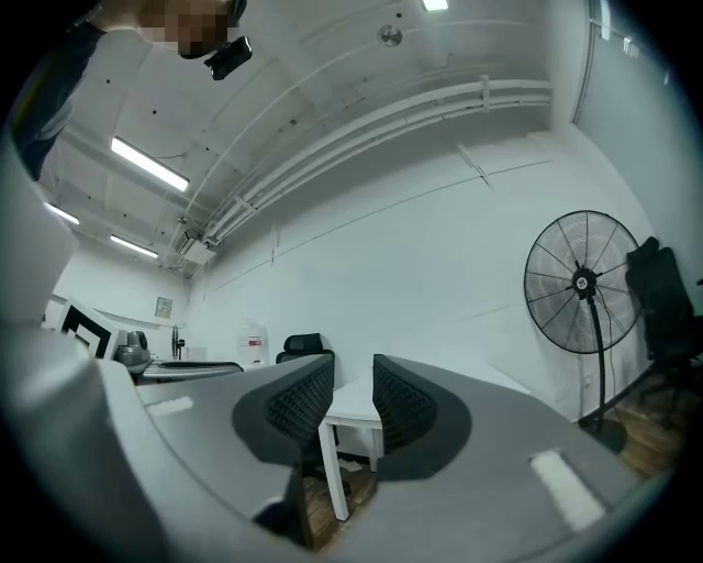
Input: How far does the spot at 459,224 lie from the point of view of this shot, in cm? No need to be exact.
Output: 110
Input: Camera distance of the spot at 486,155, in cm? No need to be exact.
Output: 110
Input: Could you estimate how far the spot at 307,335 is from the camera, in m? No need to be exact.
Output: 1.38
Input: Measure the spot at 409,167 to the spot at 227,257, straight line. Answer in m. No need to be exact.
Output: 3.47
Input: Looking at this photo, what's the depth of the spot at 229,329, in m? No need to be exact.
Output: 2.14
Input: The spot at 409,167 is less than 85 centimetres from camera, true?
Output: nope
